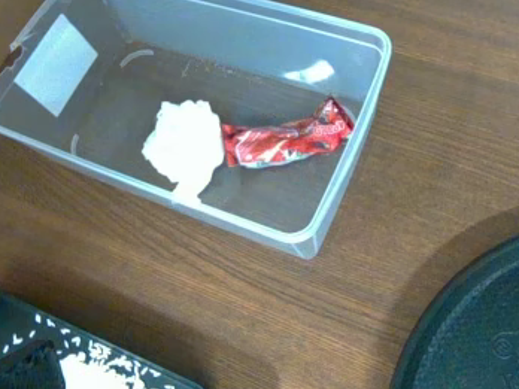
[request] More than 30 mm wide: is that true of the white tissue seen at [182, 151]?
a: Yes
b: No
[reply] a: Yes
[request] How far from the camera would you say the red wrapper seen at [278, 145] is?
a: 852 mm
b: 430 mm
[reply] b: 430 mm
